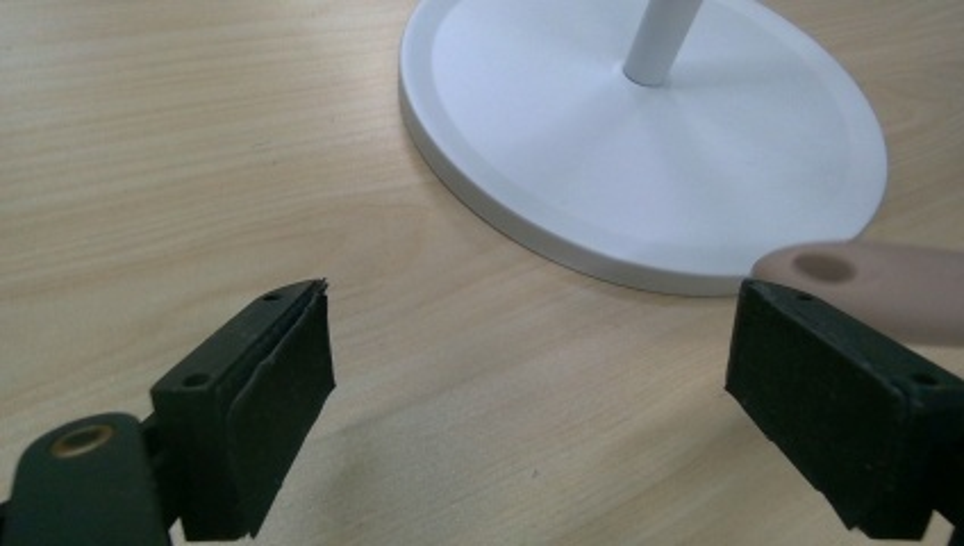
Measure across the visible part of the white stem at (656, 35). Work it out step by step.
Real span ≈ 1.7 cm
Opposite edges: (640, 28), (679, 46)
Span in pixels = √((679 − 640)² + (46 − 28)²) = 43 px
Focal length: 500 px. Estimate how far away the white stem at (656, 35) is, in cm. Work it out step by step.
Distance from the camera = focal length × real span / span in pixels = 500 × 1.7 / 43 = 19.8 cm
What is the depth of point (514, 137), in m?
0.183
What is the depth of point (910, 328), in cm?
10.0
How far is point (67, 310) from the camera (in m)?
0.139
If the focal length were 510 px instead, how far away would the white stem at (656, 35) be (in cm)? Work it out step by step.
Distance from the camera = focal length × real span / span in pixels = 510 × 1.7 / 43 = 20.2 cm
